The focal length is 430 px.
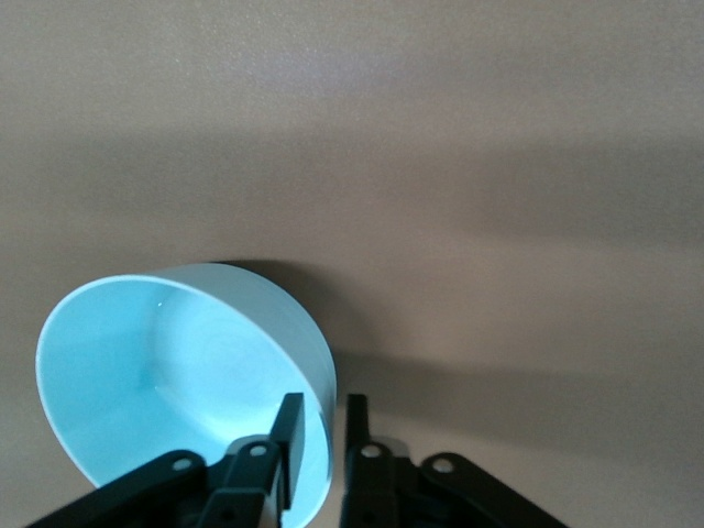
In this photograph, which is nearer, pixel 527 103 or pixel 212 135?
pixel 527 103

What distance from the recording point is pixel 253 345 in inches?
7.31

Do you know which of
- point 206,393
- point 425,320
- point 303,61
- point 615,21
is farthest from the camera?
point 206,393

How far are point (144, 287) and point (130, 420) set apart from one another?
66 mm

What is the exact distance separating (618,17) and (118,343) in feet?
0.707

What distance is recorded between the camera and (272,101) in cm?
15.2

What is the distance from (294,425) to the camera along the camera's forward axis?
13.9 cm

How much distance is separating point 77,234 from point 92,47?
8.0 cm

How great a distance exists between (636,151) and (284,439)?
0.140 m

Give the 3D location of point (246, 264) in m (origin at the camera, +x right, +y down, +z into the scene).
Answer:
(-0.045, 0.000, 0.176)

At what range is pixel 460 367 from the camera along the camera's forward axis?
0.556 ft

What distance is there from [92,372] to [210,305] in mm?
55

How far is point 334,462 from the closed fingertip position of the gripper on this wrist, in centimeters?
5.2

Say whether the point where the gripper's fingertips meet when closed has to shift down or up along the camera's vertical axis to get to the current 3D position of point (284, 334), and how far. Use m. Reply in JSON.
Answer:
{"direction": "up", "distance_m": 0.038}

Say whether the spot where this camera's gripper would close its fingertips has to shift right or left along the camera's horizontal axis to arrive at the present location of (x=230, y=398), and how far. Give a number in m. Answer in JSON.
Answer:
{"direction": "left", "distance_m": 0.047}

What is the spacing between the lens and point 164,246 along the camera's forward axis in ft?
0.600

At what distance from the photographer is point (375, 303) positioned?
0.553ft

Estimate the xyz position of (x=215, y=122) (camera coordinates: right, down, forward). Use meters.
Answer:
(-0.052, -0.054, 0.159)

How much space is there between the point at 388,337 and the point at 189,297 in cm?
8.8

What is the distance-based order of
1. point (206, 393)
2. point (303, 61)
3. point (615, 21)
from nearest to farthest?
point (615, 21) < point (303, 61) < point (206, 393)

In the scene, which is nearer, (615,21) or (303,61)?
(615,21)

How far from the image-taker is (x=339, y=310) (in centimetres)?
17.3

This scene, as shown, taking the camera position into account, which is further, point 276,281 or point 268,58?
point 276,281

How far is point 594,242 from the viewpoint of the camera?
0.142m

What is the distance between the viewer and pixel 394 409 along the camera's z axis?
0.601 ft

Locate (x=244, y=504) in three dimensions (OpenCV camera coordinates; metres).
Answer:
(-0.023, 0.051, 0.090)

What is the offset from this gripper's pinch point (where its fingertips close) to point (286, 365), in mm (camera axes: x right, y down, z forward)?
(-19, -16, 21)
